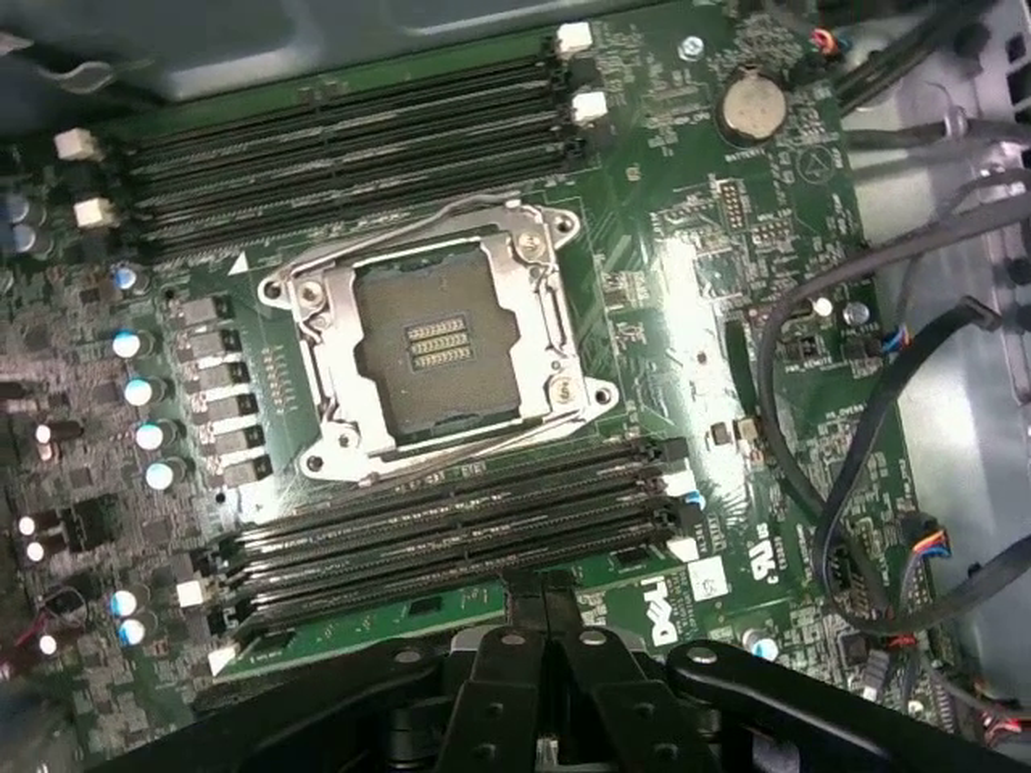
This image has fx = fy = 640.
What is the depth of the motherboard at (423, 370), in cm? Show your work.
Physical size ≈ 17.3 cm
Endpoints: (396, 60), (447, 630)
Apparent size = √((447 - 396)² + (630 - 60)²) = 572 px
Distance = focal length × physical size / apparent size = 640 × 17.3 / 572 = 19.4 cm
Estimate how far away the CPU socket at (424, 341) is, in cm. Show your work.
Physical size ≈ 8.3 cm
Endpoints: (307, 369), (565, 308)
Apparent size = √((565 - 307)² + (369 - 308)²) = 265 px
Distance = focal length × physical size / apparent size = 640 × 8.3 / 265 = 20.0 cm
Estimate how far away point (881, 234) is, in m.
0.224
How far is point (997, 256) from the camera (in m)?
0.220
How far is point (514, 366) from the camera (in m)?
0.199
